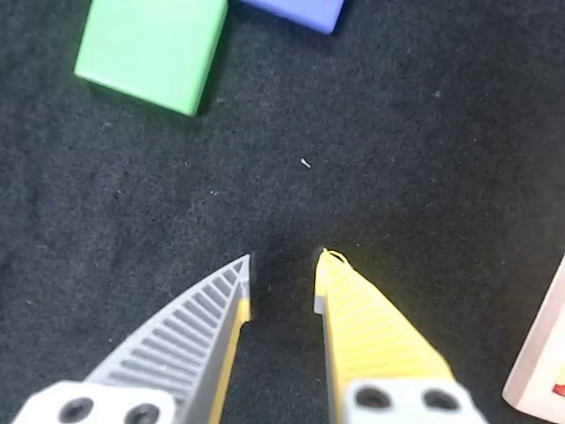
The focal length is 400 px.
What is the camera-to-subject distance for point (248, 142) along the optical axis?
0.13 metres

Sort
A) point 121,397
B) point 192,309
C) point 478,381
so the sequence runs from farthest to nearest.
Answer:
point 478,381 → point 192,309 → point 121,397

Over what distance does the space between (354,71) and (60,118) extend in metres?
0.09

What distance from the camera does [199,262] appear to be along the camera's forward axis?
0.13 meters

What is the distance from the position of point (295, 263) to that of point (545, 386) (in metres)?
0.10

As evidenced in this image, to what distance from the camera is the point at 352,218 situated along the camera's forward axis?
135 mm

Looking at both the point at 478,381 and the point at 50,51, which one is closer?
the point at 50,51

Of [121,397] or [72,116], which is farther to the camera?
[72,116]

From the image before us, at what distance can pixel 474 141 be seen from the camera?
135 mm

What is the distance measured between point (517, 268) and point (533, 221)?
17mm

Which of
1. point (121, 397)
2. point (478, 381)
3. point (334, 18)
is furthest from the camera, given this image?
point (478, 381)

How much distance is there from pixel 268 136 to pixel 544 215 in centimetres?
9.9

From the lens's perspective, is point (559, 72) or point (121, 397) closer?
point (121, 397)

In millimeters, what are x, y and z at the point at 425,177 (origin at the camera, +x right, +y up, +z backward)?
(51, 10, -135)

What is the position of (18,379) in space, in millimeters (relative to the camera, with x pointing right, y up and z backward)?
(-86, -58, -135)

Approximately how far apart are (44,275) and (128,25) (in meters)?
0.08

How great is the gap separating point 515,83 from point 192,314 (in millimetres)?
126

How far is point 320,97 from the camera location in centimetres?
13.1

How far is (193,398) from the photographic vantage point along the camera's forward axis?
0.08m

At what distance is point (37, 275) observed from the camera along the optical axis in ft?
0.43

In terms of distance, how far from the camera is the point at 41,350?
0.440 feet

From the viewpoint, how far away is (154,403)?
71 millimetres

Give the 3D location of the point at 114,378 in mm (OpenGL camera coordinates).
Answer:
(-32, -34, -80)
